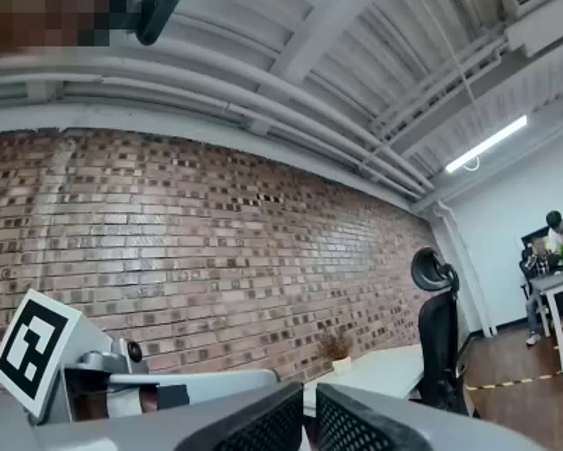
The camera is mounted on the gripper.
Point (171,396) and point (312,330): how much farther off is the second one, in m? Round it.
1.0
Need the closer of point (469,200) and point (478,344) to the camera.
point (478,344)
Please tell me the depth of the chair at pixel (435,337) as seen from the camera. (in m) Round it.
0.5
